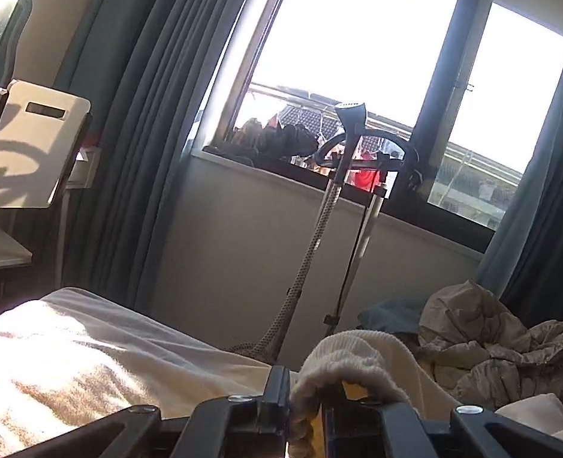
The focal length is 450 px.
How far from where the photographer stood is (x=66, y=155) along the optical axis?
46.52 inches

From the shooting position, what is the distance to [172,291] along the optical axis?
1.757 meters

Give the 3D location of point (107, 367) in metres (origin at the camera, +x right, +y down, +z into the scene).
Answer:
(-0.174, 0.133, 0.406)

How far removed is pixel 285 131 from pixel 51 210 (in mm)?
1013

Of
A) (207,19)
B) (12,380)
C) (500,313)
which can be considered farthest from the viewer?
(207,19)

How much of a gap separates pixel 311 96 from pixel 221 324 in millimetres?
1002

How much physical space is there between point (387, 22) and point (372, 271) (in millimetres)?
1051

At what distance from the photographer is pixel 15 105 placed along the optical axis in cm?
93.9

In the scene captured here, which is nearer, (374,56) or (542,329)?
(542,329)

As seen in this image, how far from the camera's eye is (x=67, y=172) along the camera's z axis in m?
1.218

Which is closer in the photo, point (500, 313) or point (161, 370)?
point (161, 370)

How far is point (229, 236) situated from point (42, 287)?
2.536ft

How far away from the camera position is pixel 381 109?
1.774 m

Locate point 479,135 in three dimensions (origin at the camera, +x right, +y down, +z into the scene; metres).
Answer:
(0.795, -0.394, 1.678)

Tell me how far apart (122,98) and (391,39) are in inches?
44.14

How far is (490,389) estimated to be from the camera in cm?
103.6

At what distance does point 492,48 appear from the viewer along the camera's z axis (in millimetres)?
1634

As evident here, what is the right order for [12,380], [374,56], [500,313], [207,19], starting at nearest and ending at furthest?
[12,380] < [500,313] < [207,19] < [374,56]

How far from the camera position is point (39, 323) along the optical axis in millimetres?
443

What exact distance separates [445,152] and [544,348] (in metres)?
0.890

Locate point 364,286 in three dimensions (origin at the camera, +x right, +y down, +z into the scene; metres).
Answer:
(0.305, 0.209, 1.620)

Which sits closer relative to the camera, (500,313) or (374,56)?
(500,313)

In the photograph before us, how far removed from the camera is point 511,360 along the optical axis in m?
1.096
